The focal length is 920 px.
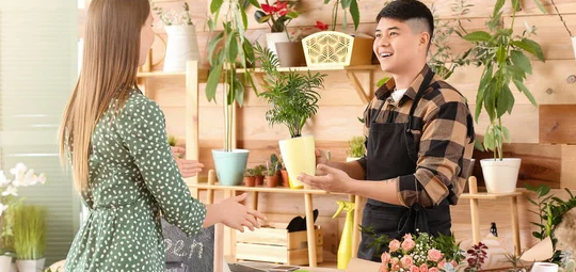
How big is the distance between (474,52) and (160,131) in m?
2.24

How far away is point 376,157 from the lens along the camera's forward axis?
9.65ft

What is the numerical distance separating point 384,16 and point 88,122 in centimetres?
125

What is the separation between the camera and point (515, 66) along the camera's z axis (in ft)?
12.0

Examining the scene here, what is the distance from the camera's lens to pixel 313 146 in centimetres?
404

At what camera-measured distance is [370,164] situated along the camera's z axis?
2.99 meters

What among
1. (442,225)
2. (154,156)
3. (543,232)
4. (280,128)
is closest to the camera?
(154,156)

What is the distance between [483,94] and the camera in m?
3.70

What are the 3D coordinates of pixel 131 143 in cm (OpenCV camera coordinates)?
(-33, 2, 193)

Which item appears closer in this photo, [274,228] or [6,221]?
[274,228]

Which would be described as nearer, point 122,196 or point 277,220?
point 122,196

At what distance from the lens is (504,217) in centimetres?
399

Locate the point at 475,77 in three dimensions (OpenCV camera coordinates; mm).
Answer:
(816, -256, 4007)

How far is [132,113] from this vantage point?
6.39ft

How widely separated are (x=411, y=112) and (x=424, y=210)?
0.30m

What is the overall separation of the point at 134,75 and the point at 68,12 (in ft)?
10.6

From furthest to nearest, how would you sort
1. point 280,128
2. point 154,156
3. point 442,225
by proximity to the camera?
point 280,128, point 442,225, point 154,156

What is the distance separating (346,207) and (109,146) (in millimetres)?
2282

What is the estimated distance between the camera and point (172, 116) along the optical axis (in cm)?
480

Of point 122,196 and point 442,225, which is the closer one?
point 122,196

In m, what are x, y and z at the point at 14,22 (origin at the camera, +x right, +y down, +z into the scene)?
(-1.51, -0.62, 5.08)

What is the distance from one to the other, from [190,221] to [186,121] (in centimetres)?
260

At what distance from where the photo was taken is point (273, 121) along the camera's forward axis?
13.6 ft
